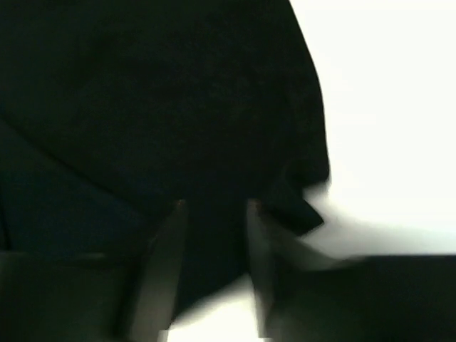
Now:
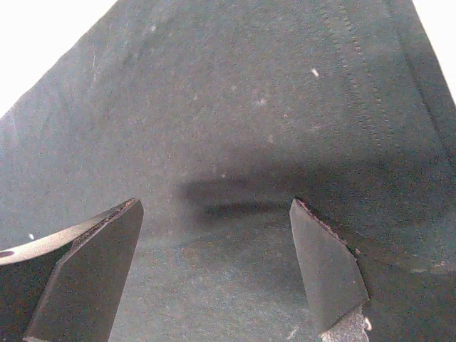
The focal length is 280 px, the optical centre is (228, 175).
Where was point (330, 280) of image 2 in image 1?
on the gripper
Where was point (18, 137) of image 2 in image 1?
out of view
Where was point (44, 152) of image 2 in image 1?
out of view
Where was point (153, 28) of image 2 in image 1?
out of view
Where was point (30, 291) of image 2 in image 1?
on the gripper
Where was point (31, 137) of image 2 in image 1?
out of view
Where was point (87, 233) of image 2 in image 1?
on the gripper
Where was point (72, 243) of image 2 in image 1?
on the gripper
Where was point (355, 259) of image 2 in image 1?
on the gripper
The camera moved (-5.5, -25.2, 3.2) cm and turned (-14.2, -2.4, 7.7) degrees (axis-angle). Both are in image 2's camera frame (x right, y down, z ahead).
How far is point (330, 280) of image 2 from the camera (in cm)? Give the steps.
In image 1: it moves with the camera, so can't triangulate
Depth ≈ 9.5 cm
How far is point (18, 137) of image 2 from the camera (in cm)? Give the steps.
In image 1: out of view, so can't triangulate
Depth ≈ 23.8 cm
